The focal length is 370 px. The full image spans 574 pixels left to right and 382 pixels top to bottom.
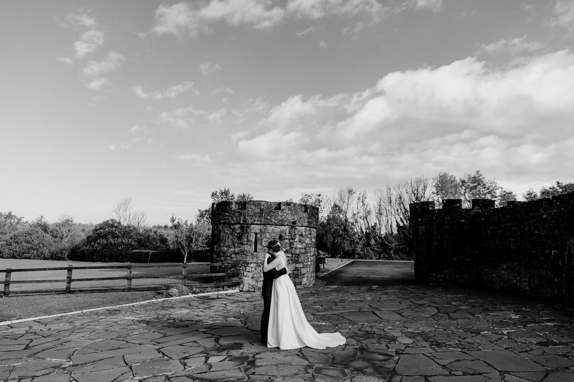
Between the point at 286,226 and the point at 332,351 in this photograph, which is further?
the point at 286,226

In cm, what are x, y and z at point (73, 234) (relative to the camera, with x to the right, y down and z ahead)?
(-1930, 394, 3341)

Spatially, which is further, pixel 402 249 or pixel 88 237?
pixel 402 249

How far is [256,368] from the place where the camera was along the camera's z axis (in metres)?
4.79

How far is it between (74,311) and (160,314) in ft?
7.21

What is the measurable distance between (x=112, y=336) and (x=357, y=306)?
5710 mm

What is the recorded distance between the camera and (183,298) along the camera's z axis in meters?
10.8

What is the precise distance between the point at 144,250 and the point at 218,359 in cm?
2384

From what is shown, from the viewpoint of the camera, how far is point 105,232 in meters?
28.3

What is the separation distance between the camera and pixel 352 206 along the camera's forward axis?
139 ft

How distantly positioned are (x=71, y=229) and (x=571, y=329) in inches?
1480

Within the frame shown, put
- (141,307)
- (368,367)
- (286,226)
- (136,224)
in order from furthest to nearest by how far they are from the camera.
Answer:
(136,224) → (286,226) → (141,307) → (368,367)

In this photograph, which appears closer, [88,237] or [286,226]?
[286,226]

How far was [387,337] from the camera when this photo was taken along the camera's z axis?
20.7 feet

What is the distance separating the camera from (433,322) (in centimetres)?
754

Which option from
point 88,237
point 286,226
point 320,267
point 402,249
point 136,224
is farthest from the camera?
point 136,224

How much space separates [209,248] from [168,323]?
2083cm

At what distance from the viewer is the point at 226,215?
1291 centimetres

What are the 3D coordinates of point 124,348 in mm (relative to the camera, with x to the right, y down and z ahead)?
(-2492, 2427, 5664)

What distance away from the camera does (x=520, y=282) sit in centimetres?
1150

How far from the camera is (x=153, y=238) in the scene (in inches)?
1143

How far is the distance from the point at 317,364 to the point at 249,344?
141 cm

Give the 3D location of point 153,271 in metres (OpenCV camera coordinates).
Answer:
(-7.83, 4.72, 21.69)
